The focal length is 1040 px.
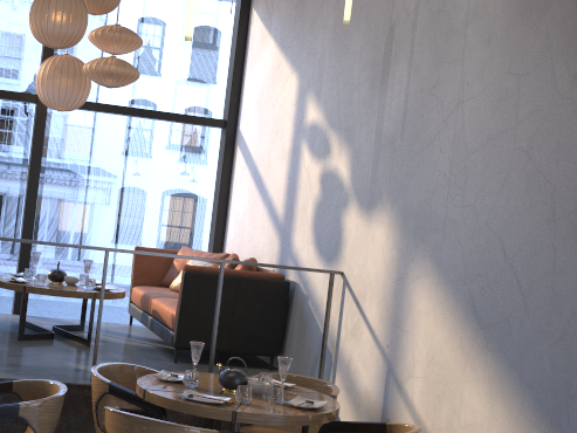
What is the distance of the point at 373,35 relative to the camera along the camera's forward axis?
22.7ft

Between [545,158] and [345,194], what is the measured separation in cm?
241

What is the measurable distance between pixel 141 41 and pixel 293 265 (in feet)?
7.69

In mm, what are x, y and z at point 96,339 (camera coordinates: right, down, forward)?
(-1213, 781, 6502)

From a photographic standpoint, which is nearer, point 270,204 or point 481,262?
point 481,262

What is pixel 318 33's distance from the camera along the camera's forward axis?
7991mm

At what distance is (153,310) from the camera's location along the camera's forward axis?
8.45 meters

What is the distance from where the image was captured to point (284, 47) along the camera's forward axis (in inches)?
346

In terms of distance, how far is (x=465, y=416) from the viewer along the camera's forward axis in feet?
17.3

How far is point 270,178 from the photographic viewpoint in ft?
28.8

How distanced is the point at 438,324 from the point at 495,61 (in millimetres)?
1418

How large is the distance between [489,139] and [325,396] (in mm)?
1675

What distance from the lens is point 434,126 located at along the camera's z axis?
5.93 m

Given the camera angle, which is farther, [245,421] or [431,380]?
[431,380]

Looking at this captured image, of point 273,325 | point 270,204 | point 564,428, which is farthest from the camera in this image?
point 270,204

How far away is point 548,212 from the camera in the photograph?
4.76 meters

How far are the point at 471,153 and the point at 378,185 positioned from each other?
1171mm

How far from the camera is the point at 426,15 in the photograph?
20.3ft

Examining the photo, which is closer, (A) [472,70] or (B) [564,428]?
(B) [564,428]

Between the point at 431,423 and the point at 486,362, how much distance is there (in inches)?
25.2

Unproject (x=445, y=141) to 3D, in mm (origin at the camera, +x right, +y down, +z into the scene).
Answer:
(858, -417, 5793)

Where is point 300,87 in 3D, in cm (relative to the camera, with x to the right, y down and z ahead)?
(9, -103, 829)

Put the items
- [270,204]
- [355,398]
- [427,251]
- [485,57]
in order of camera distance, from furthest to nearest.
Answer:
[270,204] → [355,398] → [427,251] → [485,57]
